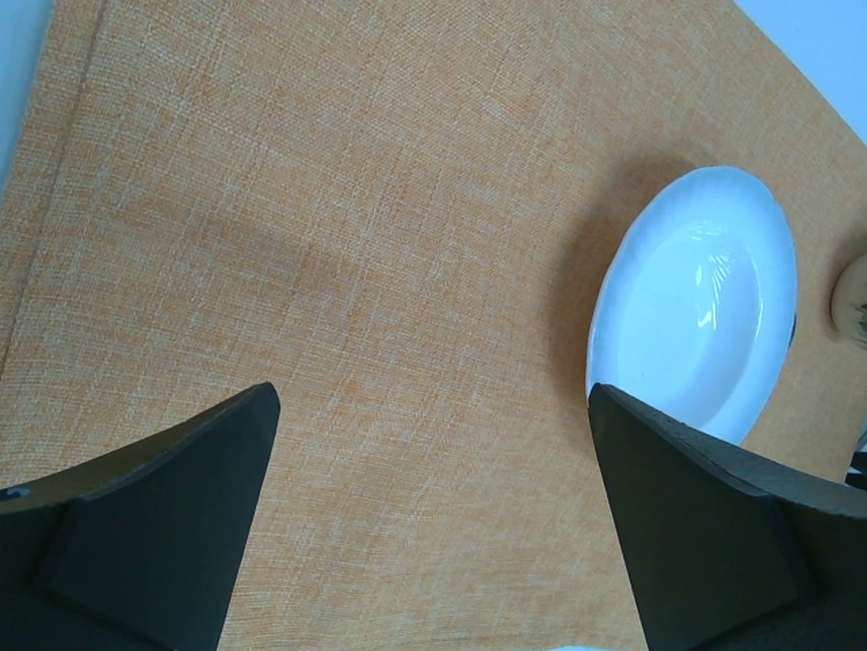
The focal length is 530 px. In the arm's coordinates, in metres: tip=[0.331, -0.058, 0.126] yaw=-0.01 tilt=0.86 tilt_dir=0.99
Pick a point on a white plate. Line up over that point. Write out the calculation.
White plate: at (694, 318)
Where the gripper would land: (307, 332)
Offset right in the picture ≈ 0.271 m
Offset up in the picture ≈ -0.015 m, ignoring height (the point only appears above the landing spot because of the viewpoint)
Picture right, in the arm's axes = (cos(yaw), sin(yaw)) = (cos(-0.01), sin(-0.01)) = (1.000, -0.010)
Picture up, in the arm's axes = (-sin(yaw), cos(yaw)) = (0.010, 1.000)
Move = offset right * picture right + offset up * picture up = 0.271 * (1.000, -0.010) + (-0.015) * (0.010, 1.000) = (0.271, -0.018) m
Goal = tip + move = (0.331, -0.058) + (0.271, -0.018) = (0.602, -0.076) m
Length of the move = sqrt(0.271^2 + (-0.018)^2) = 0.272 m
Lined up before the move (within 0.02 m)? 0.272 >= 0.02, so no
